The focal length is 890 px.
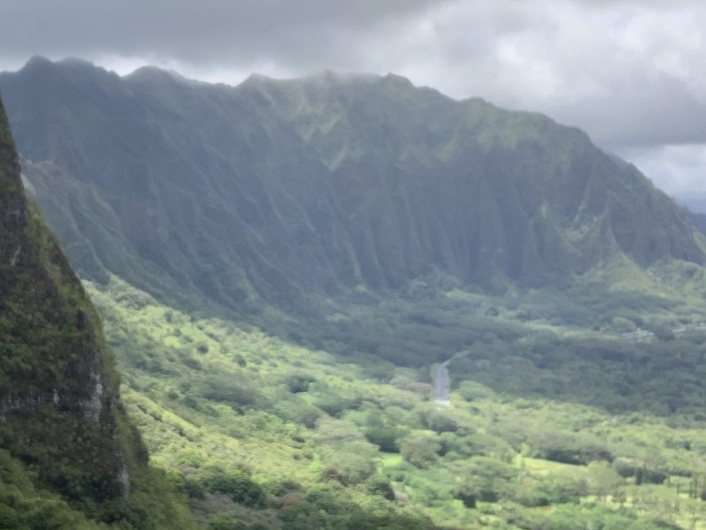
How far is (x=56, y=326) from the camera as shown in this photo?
40.4 meters

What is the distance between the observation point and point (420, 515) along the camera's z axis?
242ft

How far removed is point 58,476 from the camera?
37477 mm

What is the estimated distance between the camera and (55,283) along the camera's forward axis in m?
42.0

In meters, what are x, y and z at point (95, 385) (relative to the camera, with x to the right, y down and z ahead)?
(-12.44, 5.82, 41.09)

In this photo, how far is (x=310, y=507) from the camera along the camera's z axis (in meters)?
66.9

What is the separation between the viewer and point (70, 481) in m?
37.8

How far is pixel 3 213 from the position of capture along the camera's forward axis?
134ft

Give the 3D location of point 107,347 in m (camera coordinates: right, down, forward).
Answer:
(-14.03, 4.71, 48.79)

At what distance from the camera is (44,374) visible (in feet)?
127

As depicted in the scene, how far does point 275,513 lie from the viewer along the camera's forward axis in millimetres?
64231

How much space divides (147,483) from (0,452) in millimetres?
12834

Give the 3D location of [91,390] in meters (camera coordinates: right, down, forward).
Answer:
(-12.54, 6.02, 40.80)
